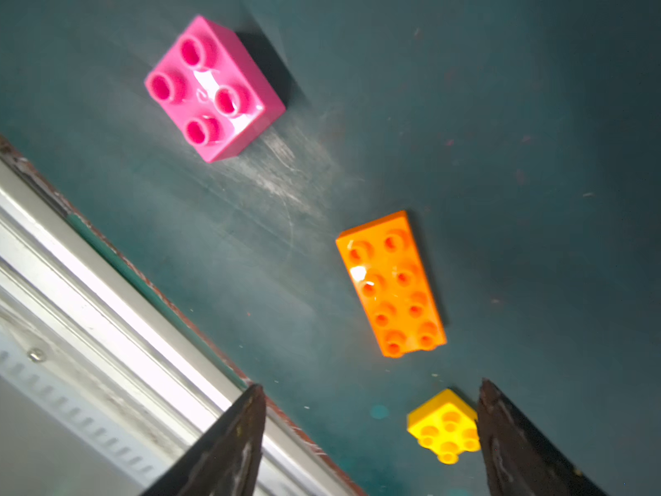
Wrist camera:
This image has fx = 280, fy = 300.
(1) Would pulling the orange brick at pixel (x=391, y=283) toward the loose magenta brick at pixel (x=215, y=87) mean dragging it to the right in the image?
(A) no
(B) yes
Solution: (A) no
(2) If the only one of the loose magenta brick at pixel (x=215, y=87) and the yellow brick at pixel (x=445, y=425) left unmoved is the one nearest the lens, is the yellow brick at pixel (x=445, y=425) left unmoved?
(A) yes
(B) no
Solution: (B) no
(3) If the camera were centred on the loose magenta brick at pixel (x=215, y=87) and should pan to centre the yellow brick at pixel (x=445, y=425), which pan direction would be an error, left or right?
(A) right
(B) left
Solution: (B) left
(4) A scan reads the image's pixels row by row starting from the top. Which does it reach first, the orange brick at pixel (x=391, y=283) or the loose magenta brick at pixel (x=215, y=87)?
(A) the loose magenta brick
(B) the orange brick
Solution: (A) the loose magenta brick
(5) Suppose the image is cut down the middle and the two halves trade places. Would the yellow brick at pixel (x=445, y=425) then sit in the right-hand half?
(A) no
(B) yes
Solution: (A) no
(6) Scanning the photo from top to bottom, do you reach the orange brick at pixel (x=391, y=283) after the loose magenta brick at pixel (x=215, y=87)?
(A) yes
(B) no
Solution: (A) yes
